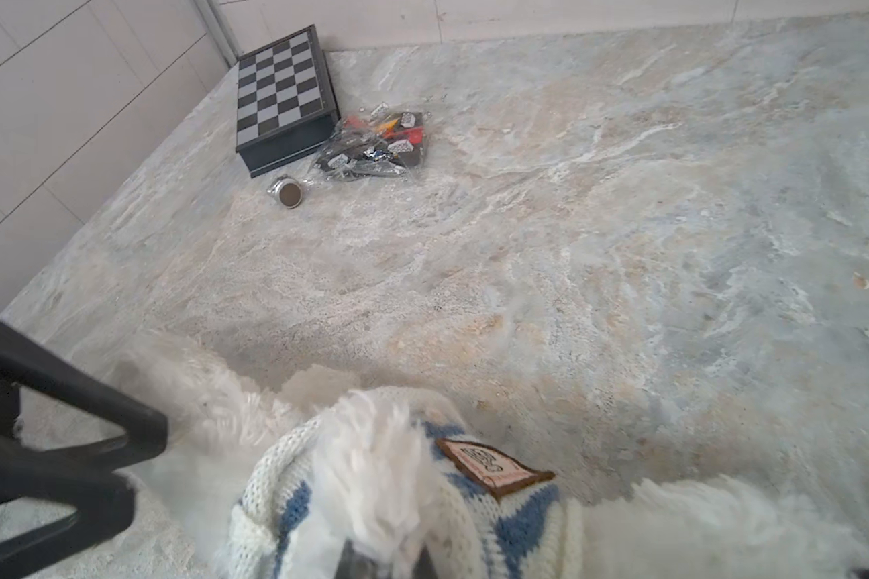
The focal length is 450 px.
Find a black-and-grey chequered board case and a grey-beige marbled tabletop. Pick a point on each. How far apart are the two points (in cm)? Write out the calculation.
Black-and-grey chequered board case: at (286, 91), depth: about 57.3 cm
Grey-beige marbled tabletop: at (661, 204), depth: about 35.3 cm
Difference across the image: about 37.8 cm
Depth difference = 57.3 - 35.3 = 22.0 cm
Straight-line distance = sqrt(difference across the image^2 + depth difference^2) = sqrt(37.8^2 + 22.0^2) = 43.7 cm
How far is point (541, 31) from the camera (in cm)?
56.6
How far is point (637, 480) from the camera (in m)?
0.251
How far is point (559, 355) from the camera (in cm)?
30.6
